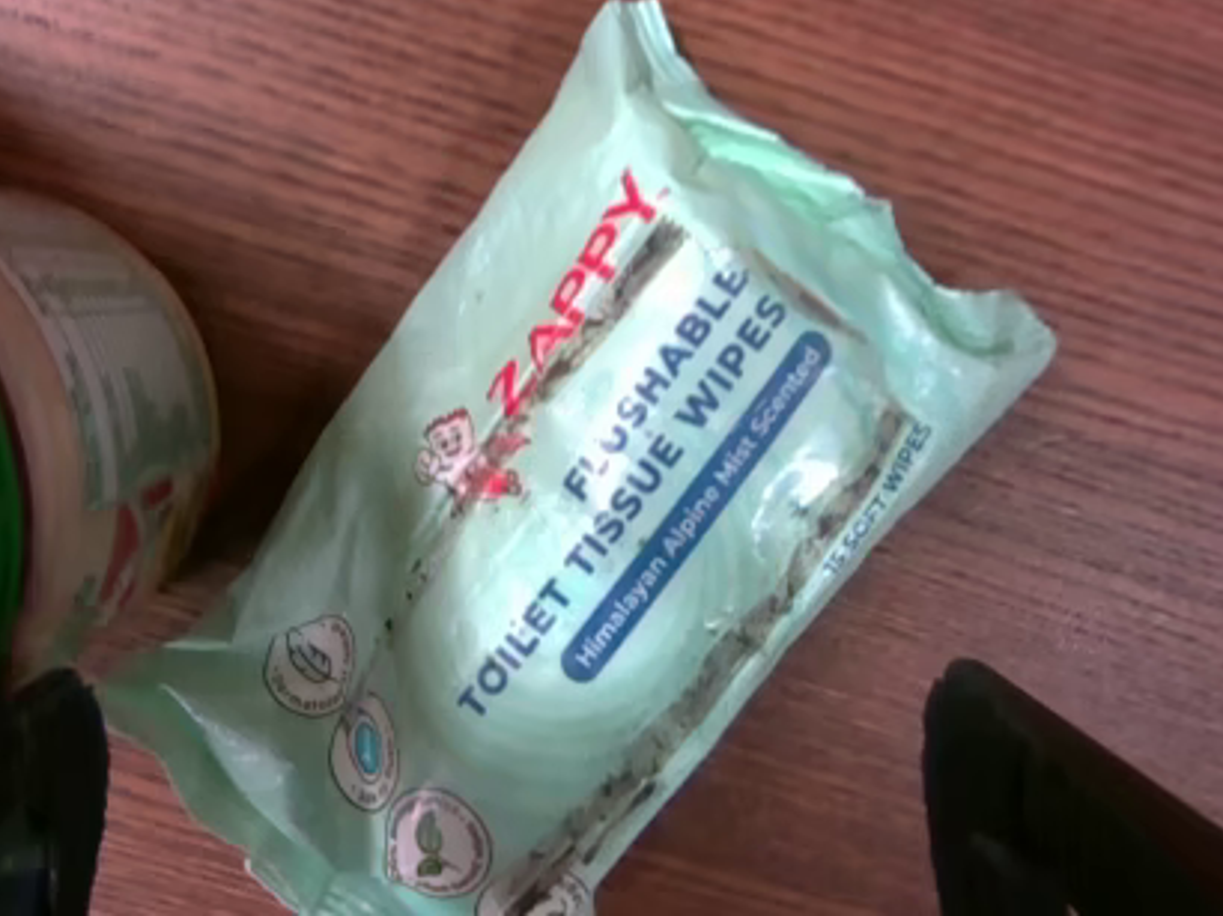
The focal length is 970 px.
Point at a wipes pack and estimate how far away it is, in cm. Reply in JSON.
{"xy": [678, 389], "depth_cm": 11.0}
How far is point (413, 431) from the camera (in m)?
0.127
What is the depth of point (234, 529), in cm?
14.6
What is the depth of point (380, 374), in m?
0.135
